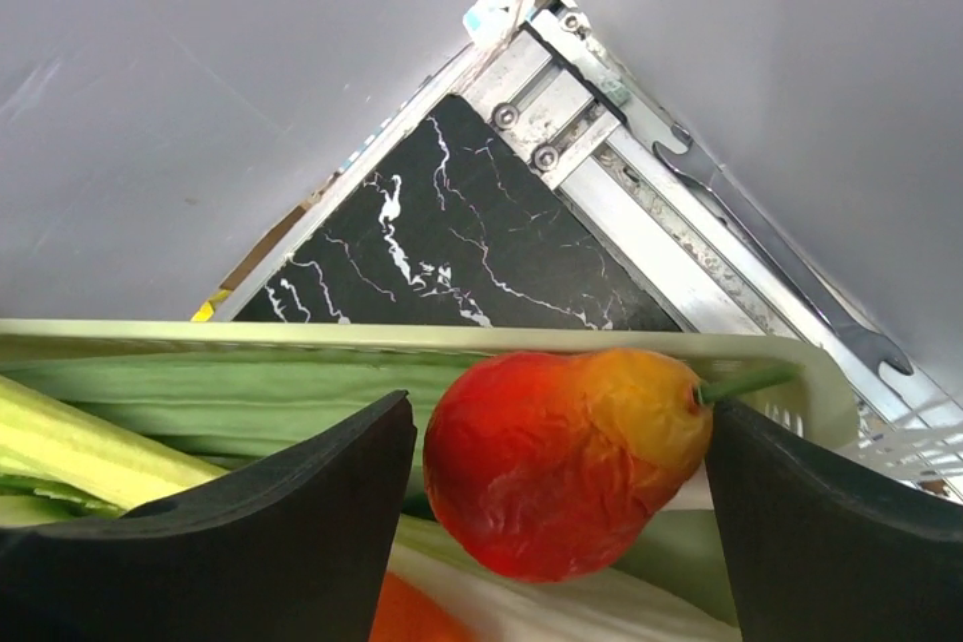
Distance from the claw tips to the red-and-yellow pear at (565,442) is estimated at 3cm.
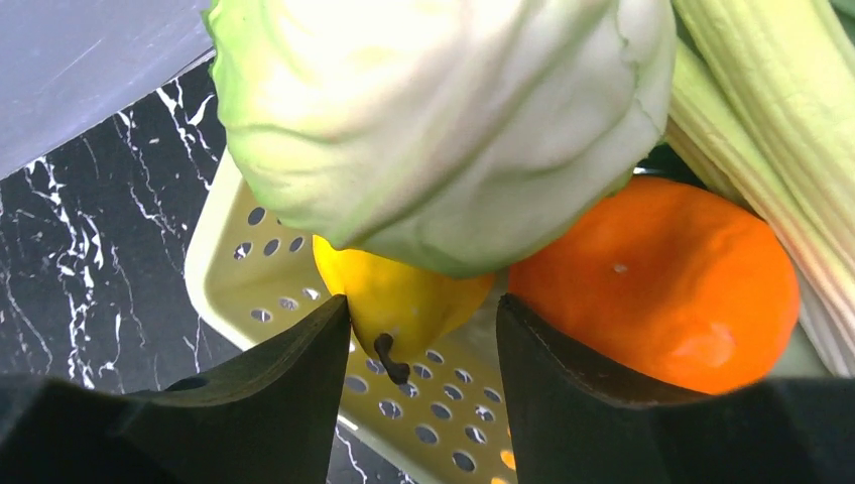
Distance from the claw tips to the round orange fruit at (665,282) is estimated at 7cm.
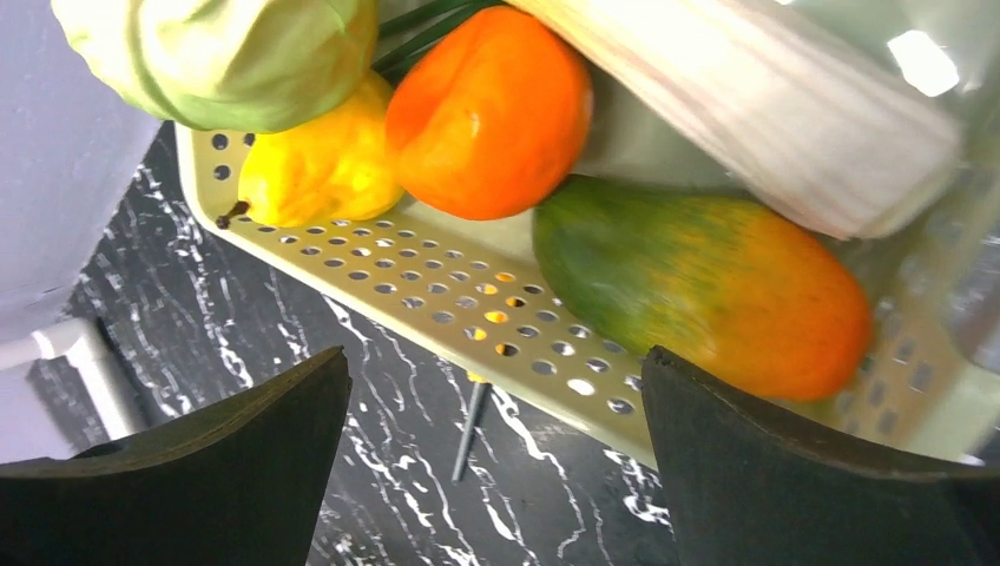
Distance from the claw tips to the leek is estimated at 10cm.
